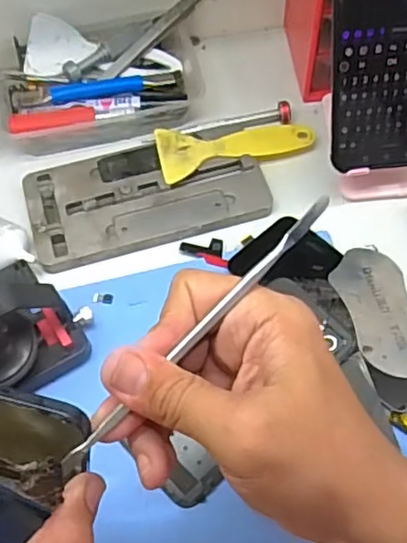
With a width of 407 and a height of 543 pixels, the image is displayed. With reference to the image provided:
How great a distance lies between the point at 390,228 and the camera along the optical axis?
1.514 feet

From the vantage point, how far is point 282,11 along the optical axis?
1.891 feet

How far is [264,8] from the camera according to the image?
574mm

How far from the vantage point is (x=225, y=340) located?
0.249 meters

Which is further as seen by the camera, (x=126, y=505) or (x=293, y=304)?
(x=126, y=505)

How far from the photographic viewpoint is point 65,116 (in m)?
0.507

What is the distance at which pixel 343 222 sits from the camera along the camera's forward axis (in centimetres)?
46.7

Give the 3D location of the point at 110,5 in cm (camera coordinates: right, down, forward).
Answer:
(-7.7, -21.8, 54.0)

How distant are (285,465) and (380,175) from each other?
32.9cm

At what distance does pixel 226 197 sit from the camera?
47.4cm

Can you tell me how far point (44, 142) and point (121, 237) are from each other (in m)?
0.123

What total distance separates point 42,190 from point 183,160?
111mm

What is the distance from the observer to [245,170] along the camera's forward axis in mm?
484

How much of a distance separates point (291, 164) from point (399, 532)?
0.324 meters

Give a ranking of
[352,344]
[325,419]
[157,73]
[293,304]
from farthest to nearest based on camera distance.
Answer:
[157,73]
[352,344]
[293,304]
[325,419]

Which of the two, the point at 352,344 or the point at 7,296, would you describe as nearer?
the point at 7,296

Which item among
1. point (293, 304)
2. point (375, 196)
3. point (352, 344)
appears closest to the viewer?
point (293, 304)

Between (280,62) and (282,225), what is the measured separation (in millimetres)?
187

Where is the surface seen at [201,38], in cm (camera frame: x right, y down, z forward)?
(-0.1, -20.6, 57.9)

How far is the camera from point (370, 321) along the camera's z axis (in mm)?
418

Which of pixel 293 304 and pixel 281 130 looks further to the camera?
pixel 281 130

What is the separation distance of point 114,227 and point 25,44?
185 mm

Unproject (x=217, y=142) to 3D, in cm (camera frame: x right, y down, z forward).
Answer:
(1.1, -10.0, 49.9)
